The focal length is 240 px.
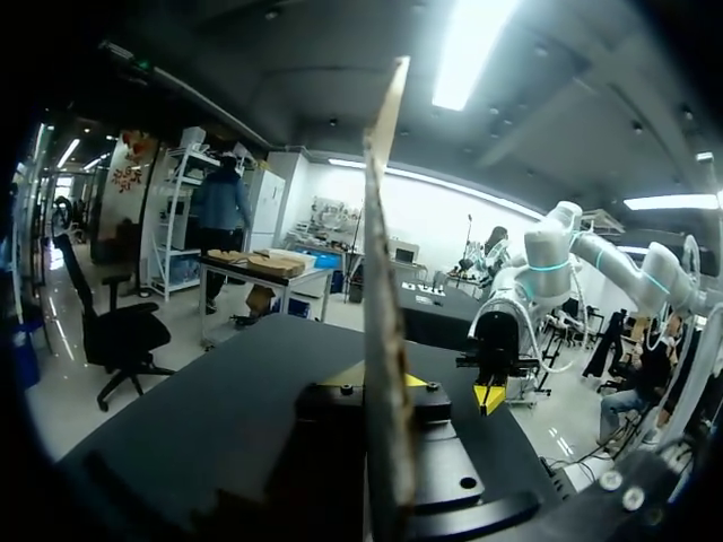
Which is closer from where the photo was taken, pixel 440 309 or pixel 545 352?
pixel 440 309

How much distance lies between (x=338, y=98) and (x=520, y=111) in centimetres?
273.3

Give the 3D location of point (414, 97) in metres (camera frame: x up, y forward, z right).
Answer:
(2.577, 2.598, 0.597)

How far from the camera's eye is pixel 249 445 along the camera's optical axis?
0.244 metres

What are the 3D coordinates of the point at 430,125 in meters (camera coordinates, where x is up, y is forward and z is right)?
(2.585, 3.300, 0.994)

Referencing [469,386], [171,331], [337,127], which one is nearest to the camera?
[469,386]

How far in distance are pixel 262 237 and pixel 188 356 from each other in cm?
282.1

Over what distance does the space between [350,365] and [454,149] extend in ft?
15.255

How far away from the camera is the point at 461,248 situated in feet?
15.367

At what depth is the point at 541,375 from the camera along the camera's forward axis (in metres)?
1.891

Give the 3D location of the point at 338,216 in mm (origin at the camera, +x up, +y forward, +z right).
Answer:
(1299, 4726, -686)

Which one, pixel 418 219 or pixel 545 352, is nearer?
pixel 545 352

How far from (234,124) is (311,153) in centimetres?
170.7

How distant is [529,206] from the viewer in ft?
13.493

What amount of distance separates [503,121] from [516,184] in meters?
2.020

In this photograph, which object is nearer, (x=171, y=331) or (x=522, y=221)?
(x=171, y=331)

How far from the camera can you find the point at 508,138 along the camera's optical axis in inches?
111.26

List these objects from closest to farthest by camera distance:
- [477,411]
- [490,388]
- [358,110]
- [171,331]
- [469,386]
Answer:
[490,388]
[477,411]
[469,386]
[171,331]
[358,110]

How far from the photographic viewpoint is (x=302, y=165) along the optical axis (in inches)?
168.58

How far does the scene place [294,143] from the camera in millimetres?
4175

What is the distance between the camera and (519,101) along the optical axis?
6.169ft

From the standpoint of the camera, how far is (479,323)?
333 mm

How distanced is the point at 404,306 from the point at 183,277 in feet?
8.779
